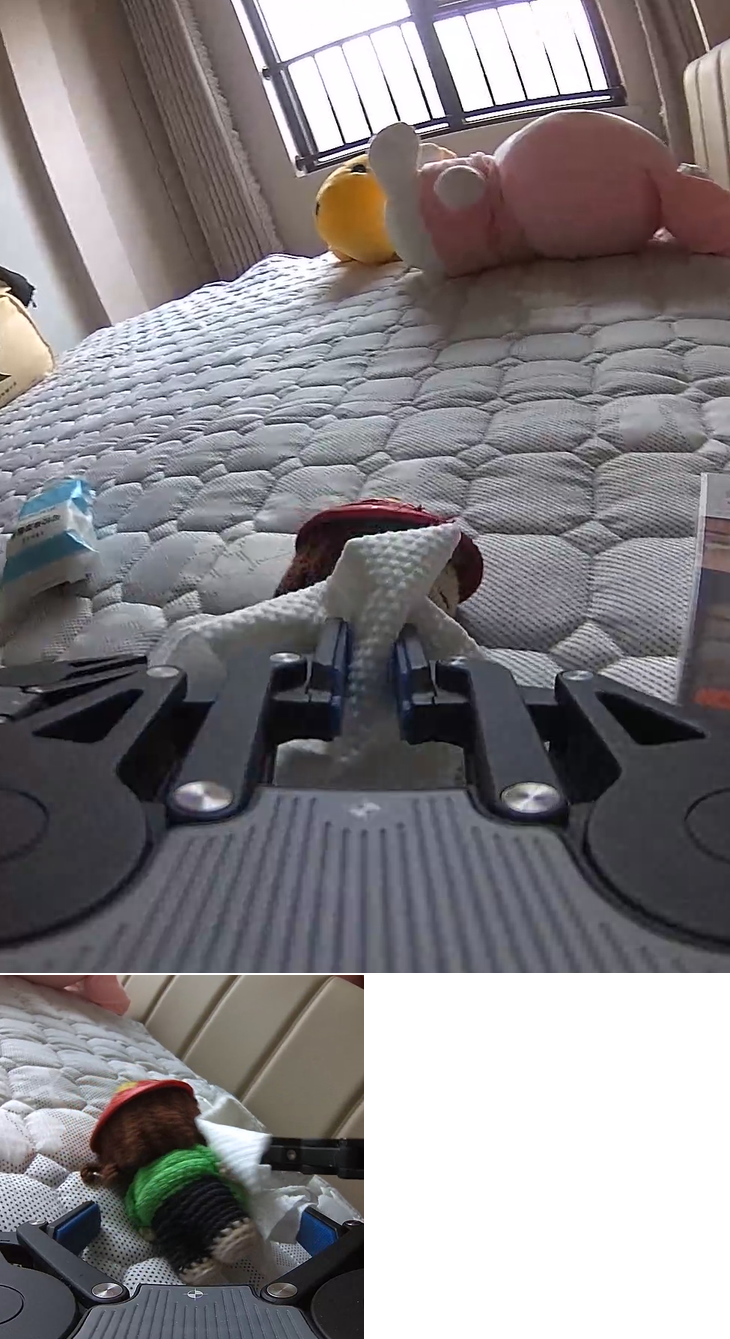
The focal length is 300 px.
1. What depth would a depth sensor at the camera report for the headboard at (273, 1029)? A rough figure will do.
roughly 20 in
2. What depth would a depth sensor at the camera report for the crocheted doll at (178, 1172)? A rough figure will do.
roughly 6 in
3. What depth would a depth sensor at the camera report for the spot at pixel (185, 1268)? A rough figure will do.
roughly 6 in
